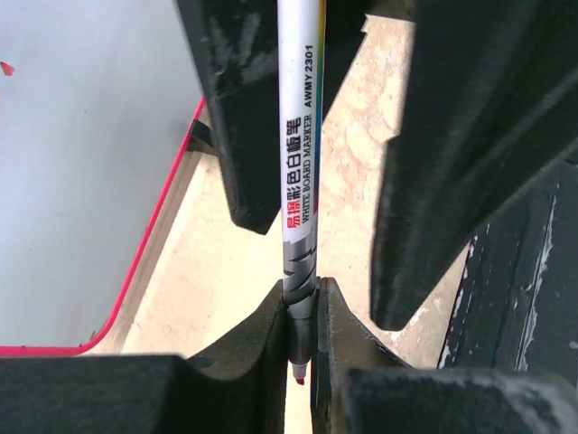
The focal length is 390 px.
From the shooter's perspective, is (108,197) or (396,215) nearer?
(396,215)

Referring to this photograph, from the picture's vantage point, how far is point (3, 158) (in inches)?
7.58

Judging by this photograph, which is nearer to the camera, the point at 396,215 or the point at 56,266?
the point at 396,215

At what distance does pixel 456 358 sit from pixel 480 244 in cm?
9.6

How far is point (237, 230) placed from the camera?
1.014 ft

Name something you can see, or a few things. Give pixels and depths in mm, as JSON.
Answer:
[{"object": "white marker", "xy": [300, 181], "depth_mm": 99}]

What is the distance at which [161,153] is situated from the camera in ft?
0.932

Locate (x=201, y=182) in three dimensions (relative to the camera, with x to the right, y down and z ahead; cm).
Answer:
(-6.8, -2.7, 31.7)

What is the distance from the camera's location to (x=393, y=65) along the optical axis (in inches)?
13.97

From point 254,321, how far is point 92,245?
18.0 centimetres

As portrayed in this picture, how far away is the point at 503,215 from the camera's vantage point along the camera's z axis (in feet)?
1.051

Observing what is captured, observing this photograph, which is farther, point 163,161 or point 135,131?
point 163,161

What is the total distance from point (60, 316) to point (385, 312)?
217mm

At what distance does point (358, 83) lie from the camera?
0.348 meters

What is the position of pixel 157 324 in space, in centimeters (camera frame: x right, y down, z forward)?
(-9.4, 7.7, 28.8)

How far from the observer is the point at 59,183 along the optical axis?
220 millimetres

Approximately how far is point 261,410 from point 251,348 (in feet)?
0.046

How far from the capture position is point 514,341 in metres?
0.291
